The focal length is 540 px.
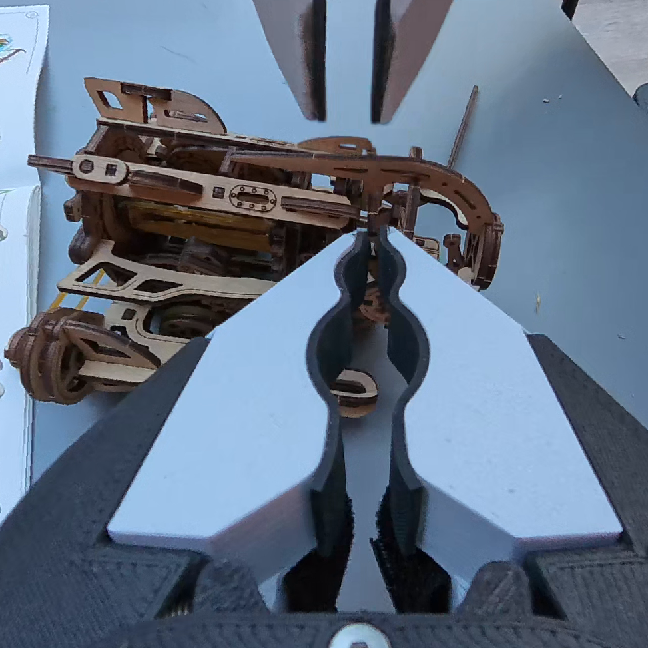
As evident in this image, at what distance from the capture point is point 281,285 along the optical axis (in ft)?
0.36

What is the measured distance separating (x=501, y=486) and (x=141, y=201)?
0.14m

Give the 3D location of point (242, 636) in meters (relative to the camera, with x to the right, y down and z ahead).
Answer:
(-0.007, 0.030, 0.055)

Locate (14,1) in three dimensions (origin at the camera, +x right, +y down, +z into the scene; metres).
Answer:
(-0.180, -0.192, 0.324)

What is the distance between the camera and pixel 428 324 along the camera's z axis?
97mm

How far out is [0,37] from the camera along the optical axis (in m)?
0.31

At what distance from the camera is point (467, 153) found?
10.87 inches

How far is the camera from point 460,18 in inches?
13.43

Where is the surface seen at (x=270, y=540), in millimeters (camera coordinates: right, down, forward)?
(-6, 27, 72)

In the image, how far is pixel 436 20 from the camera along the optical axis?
110 mm

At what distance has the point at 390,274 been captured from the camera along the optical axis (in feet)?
0.39

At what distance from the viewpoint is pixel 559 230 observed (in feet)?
0.82

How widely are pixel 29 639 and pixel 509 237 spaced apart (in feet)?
0.77

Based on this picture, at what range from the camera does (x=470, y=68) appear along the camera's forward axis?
0.31 m
